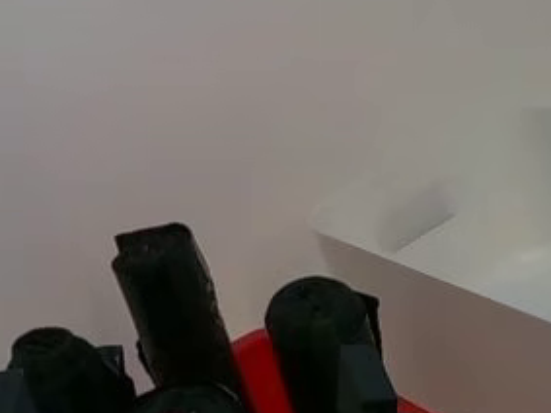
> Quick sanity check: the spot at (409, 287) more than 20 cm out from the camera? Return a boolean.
True
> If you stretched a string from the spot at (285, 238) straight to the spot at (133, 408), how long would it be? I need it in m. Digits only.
0.314
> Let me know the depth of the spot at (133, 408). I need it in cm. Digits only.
26.9
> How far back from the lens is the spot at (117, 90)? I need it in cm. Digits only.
47.1
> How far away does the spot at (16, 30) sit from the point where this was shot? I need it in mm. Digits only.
425
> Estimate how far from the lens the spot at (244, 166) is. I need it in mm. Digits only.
540
